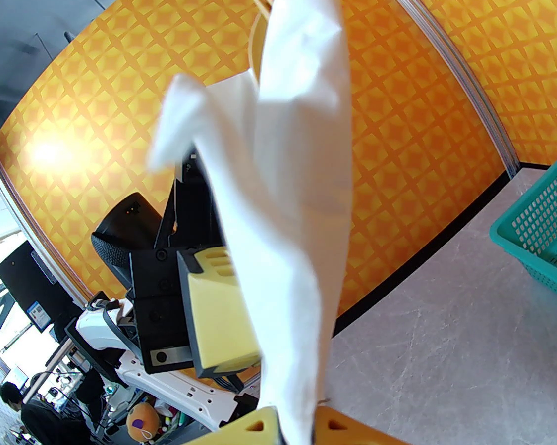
The distance from the camera to the point at (x=323, y=66) comes out to 75 millimeters.
The point at (x=204, y=289) appears at a camera distance of 117 millimeters.
The point at (x=330, y=414) has a depth from the camera of 78 millimeters.
Seen from the camera, the point at (x=441, y=0) lies at a depth of 527 millimeters.
The distance of the point at (x=330, y=414) from the point at (x=441, y=0) is about 785 millimeters.
From the lens, the point at (x=91, y=327) is about 396 millimeters away.
In the real scene, the point at (x=547, y=109) and the point at (x=204, y=289) are separated by 726 millimeters, point to point.
